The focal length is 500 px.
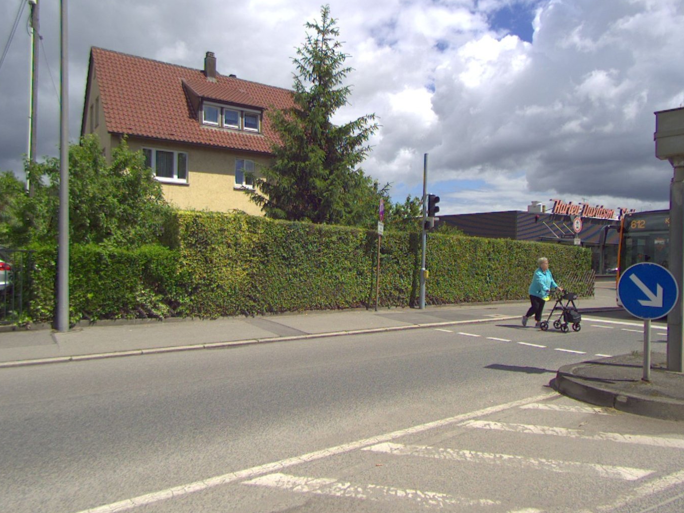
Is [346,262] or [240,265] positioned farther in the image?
[346,262]

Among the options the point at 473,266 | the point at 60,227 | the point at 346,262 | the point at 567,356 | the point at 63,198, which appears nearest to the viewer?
the point at 567,356

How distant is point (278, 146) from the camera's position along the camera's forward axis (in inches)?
676

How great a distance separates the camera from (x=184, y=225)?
10.0 m

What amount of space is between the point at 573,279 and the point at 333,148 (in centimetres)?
1060

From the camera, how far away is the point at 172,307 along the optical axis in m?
10.2

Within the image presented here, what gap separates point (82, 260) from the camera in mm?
8982

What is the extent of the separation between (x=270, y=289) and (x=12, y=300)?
18.3ft

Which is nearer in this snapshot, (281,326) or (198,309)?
(281,326)

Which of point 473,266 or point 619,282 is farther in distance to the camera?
point 473,266

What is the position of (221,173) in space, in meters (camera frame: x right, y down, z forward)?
(-5.96, -3.93, 24.15)

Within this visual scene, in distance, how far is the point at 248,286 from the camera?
11114 mm

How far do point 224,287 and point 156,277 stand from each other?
1476mm

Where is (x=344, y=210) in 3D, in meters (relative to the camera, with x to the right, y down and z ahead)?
(0.06, -1.50, 16.68)

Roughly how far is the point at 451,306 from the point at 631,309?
8.55m

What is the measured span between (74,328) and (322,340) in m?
4.43

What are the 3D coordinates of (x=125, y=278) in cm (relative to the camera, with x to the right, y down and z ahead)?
(-424, 42, 952)

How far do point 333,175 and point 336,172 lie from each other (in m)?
0.12

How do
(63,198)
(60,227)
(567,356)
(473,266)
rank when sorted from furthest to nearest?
(473,266), (63,198), (60,227), (567,356)

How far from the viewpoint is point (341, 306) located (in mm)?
12745

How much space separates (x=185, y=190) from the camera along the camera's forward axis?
23.1 metres

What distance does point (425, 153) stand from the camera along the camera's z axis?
46.1 feet

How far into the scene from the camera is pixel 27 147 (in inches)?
380
